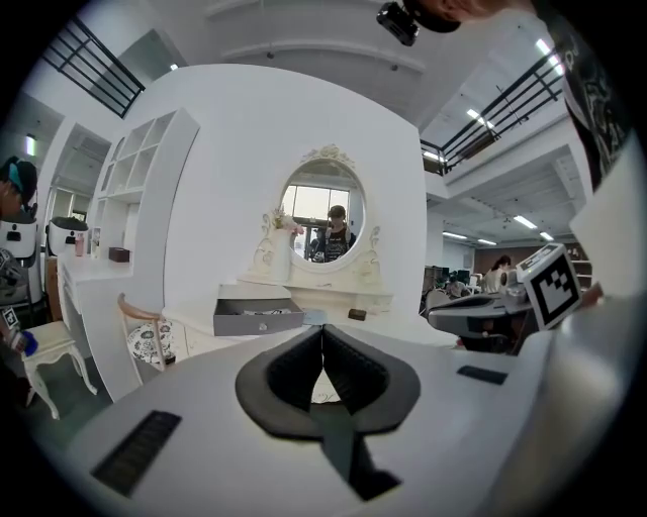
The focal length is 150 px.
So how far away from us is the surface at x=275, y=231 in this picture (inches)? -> Approximately 27 inches.
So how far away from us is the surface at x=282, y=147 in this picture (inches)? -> Approximately 30 inches.
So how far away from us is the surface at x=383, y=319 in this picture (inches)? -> Approximately 22 inches.
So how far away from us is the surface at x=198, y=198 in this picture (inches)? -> Approximately 31 inches.
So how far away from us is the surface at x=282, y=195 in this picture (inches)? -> Approximately 30 inches.
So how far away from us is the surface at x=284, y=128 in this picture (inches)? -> Approximately 30 inches.
